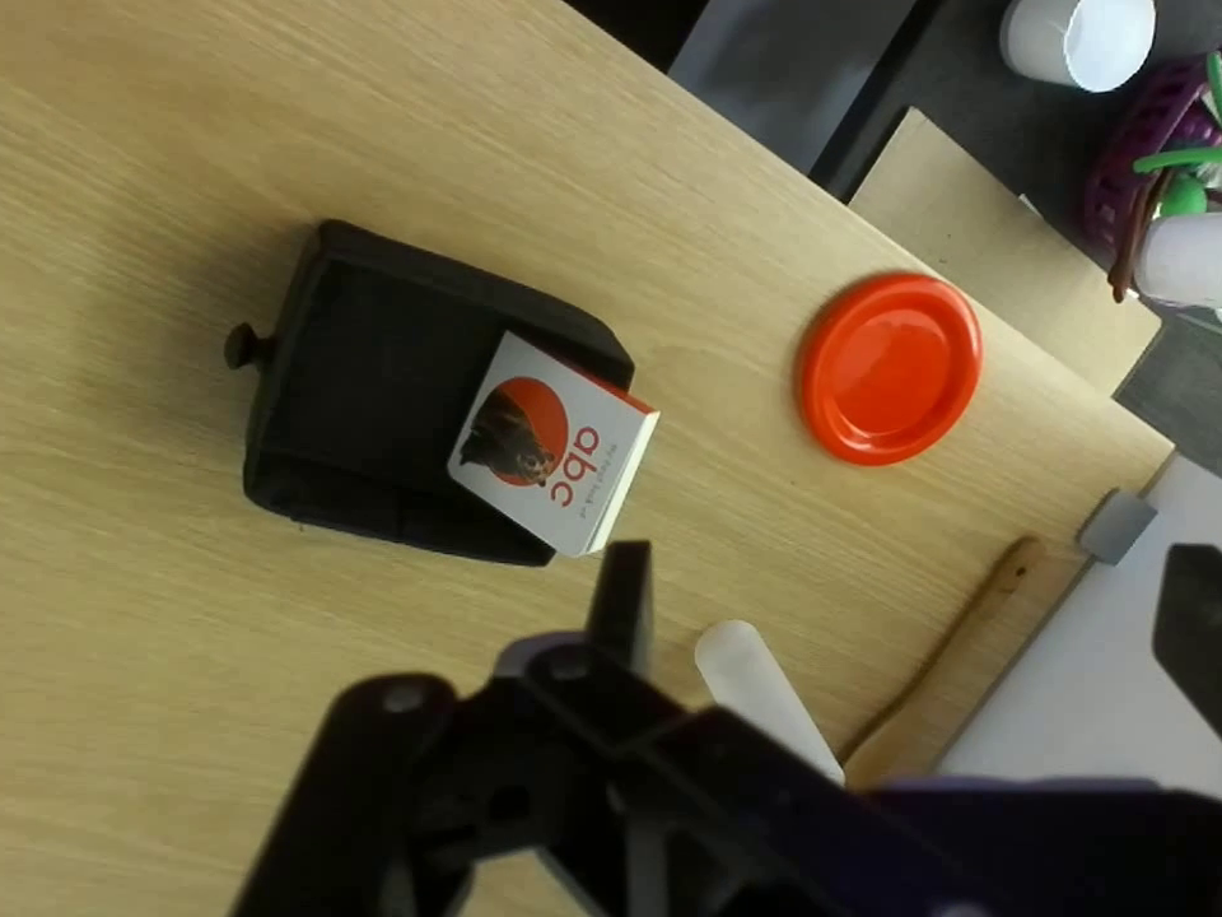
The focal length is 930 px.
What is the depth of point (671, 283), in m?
0.558
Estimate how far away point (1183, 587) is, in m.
0.153
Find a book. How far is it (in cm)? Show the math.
Pixel: (549, 450)
Opposite edges: (512, 519), (587, 376)
Span in pixels = √((587 − 512)² + (519 − 376)²) = 161 px
True span ≈ 9.3 cm
Depth = focal length × true span / span in pixels = 930 × 9.3 / 161 = 53.7 cm
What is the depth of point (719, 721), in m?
0.097
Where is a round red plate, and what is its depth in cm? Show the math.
Pixel: (894, 345)
Opposite edges: (891, 275), (891, 462)
Span in pixels = 462 − 275 = 187 px
True span ≈ 13.3 cm
Depth = focal length × true span / span in pixels = 930 × 13.3 / 187 = 66.1 cm
